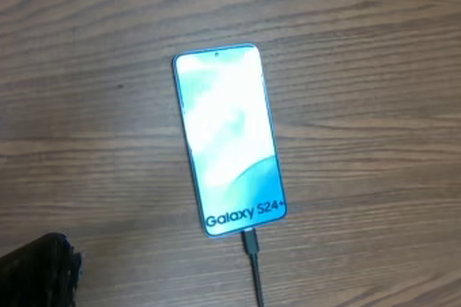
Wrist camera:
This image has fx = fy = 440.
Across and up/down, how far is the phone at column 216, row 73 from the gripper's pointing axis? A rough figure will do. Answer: 6cm left; 7cm down
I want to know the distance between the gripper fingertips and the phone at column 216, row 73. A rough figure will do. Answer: about 30cm
